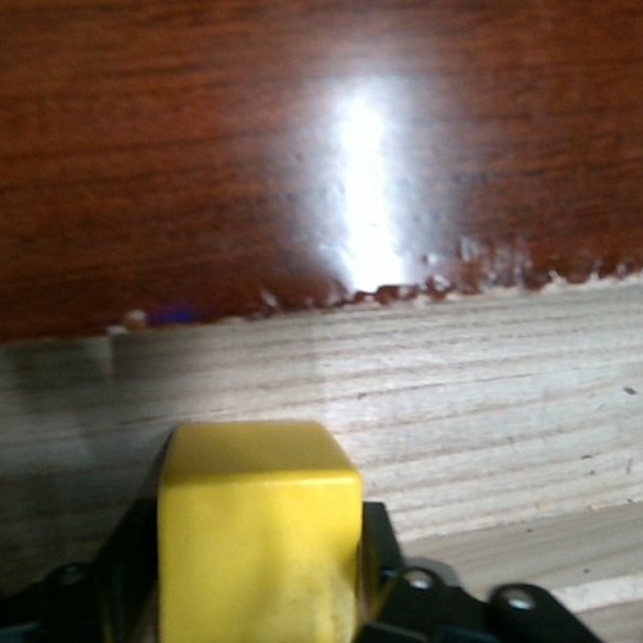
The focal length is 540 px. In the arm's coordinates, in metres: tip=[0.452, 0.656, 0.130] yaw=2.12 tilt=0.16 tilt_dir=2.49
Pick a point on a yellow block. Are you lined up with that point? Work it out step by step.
Yellow block: pixel (260, 497)
Spot straight below the gripper: (264, 528)
Gap right in the picture ≈ -0.004 m
Gap up in the picture ≈ 0.021 m
Picture right, in the arm's axes = (cos(yaw), sin(yaw)) = (cos(2.12), sin(2.12)) = (-0.522, 0.853)
Picture up, in the arm's axes = (-sin(yaw), cos(yaw)) = (-0.853, -0.522)
Move = gap right × picture right + gap up × picture up = -0.004 × (-0.522, 0.853) + 0.021 × (-0.853, -0.522) = (-0.016, -0.014) m
Target = tip + move = (0.452, 0.656) + (-0.016, -0.014) = (0.436, 0.642) m
Distance to move = √((-0.016)² + (-0.014)²) = 0.021 m
Lined up (within 0.02 m)? 0.021 ≥ 0.02, so no
